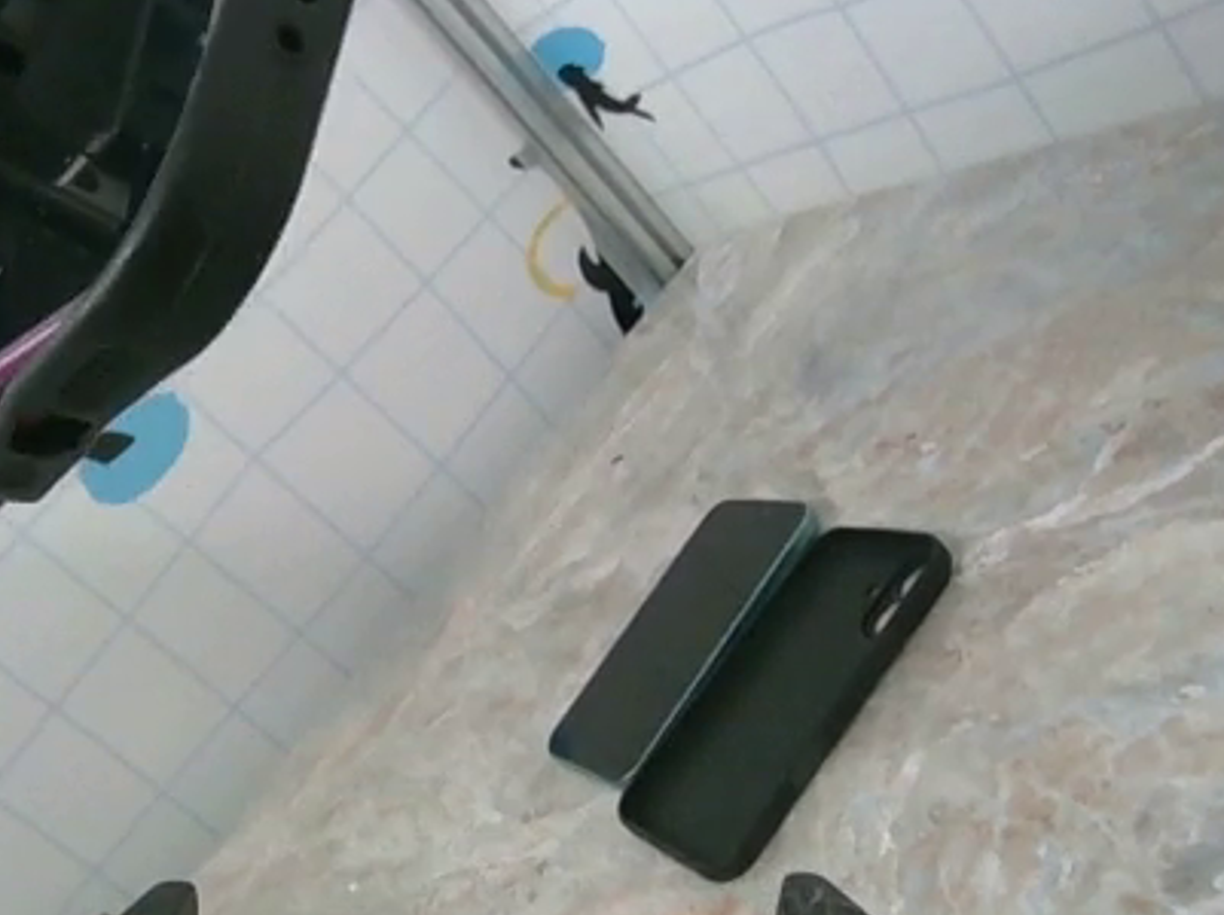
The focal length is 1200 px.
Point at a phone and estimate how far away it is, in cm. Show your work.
Position in the image: (676, 645)
Endpoints: (585, 770), (779, 500)
Apparent size = √((779 − 585)² + (770 − 500)²) = 332 px
Physical size ≈ 14.6 cm
Depth = focal length × physical size ÷ apparent size = 1200 × 14.6 ÷ 332 = 52.8 cm
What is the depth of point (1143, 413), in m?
0.420
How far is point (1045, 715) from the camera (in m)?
0.359
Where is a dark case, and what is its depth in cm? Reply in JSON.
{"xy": [798, 696], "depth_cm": 43.7}
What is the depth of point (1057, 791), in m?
0.338
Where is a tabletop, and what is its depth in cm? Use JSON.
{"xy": [1185, 382], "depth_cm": 41.5}
